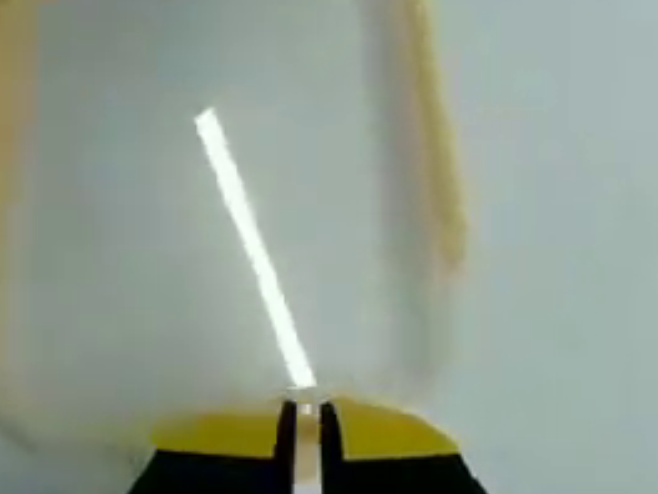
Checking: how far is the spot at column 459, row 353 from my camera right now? 18.1 cm.
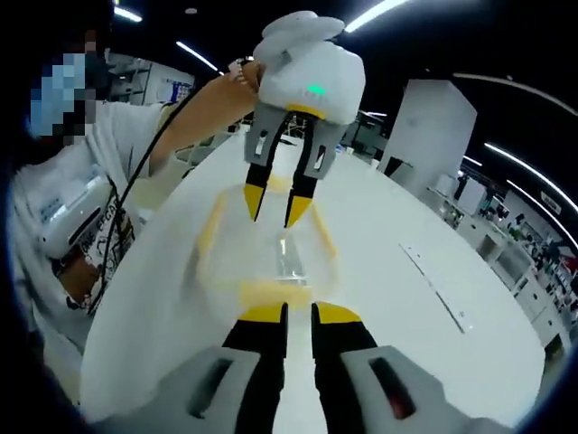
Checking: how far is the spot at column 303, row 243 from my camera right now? 34.7 cm.
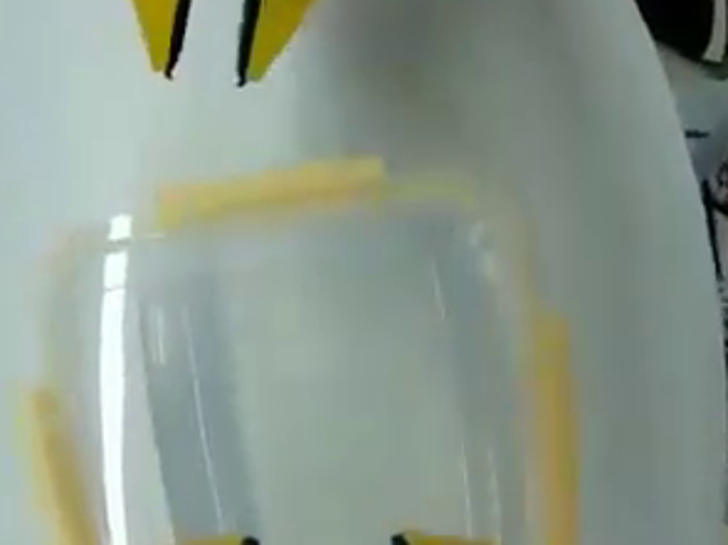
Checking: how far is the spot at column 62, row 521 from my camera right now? 18.1 cm.
